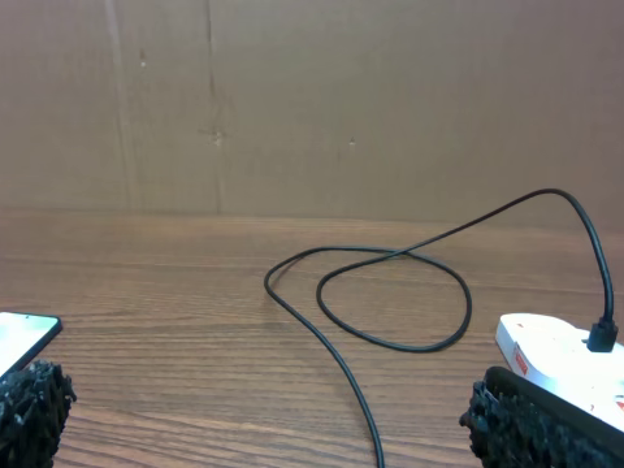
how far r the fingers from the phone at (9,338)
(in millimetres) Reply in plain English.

I estimate 380 mm.

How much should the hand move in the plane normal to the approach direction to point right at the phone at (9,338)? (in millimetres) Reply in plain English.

Go 244 mm left and 175 mm down.

